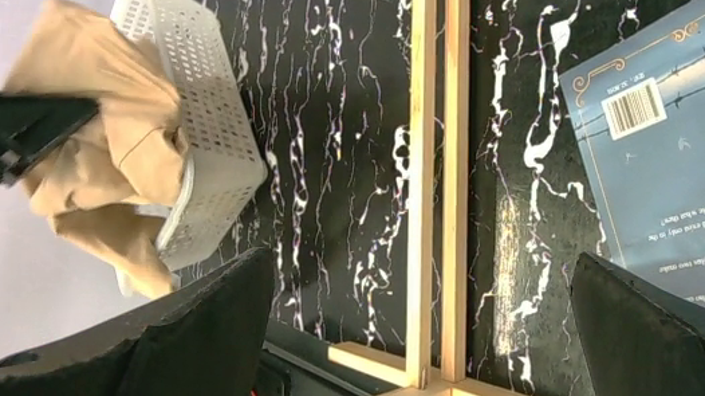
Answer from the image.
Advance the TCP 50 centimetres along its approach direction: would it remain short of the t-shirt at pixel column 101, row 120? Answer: no
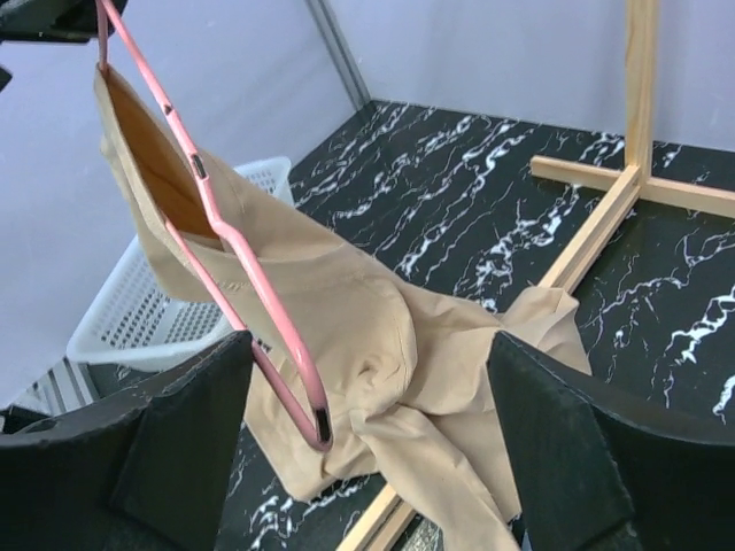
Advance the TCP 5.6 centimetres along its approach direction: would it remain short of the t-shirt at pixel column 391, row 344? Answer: yes
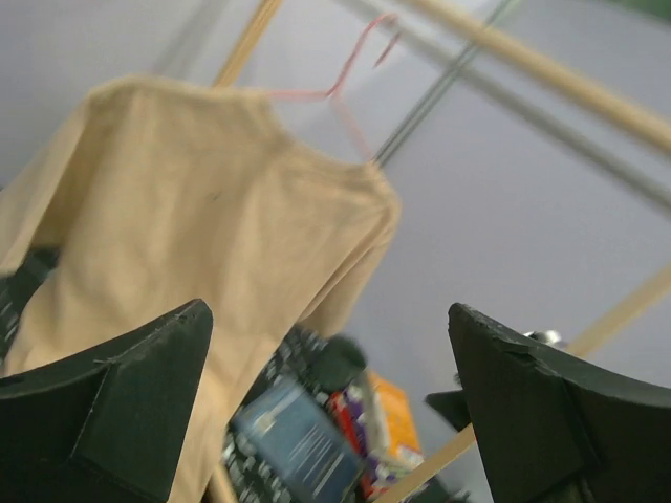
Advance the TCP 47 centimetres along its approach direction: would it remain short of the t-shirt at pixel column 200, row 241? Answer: no
